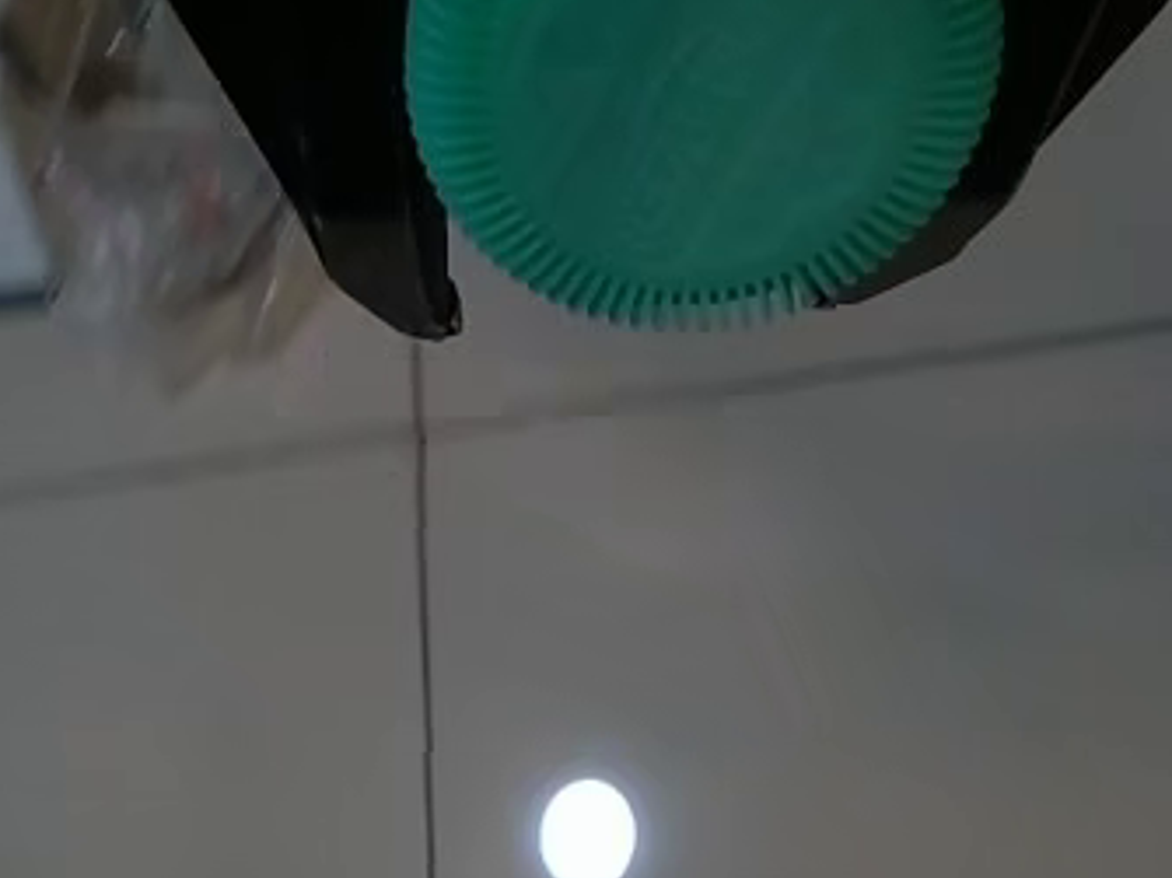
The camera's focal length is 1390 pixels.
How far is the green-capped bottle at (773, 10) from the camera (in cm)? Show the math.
Actual size ≈ 2.9 cm
Edges: (411, 10), (1002, 10)
Size in the image = 1002 - 411 = 591 px
Distance = focal length · actual size / size in the image = 1390 · 2.9 / 591 = 6.8 cm
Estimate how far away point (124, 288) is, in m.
0.747
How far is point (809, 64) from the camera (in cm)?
6.7
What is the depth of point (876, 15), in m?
0.066
